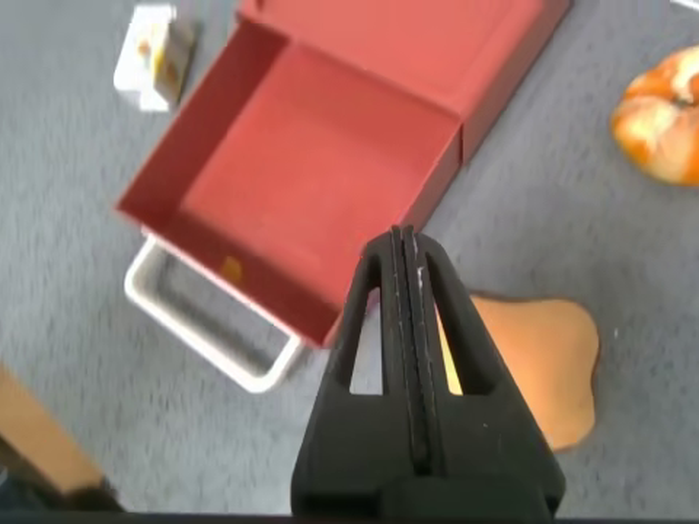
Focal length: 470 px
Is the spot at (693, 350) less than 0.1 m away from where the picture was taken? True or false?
False.

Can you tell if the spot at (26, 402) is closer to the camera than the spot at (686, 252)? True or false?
False.

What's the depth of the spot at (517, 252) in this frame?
0.34 m.

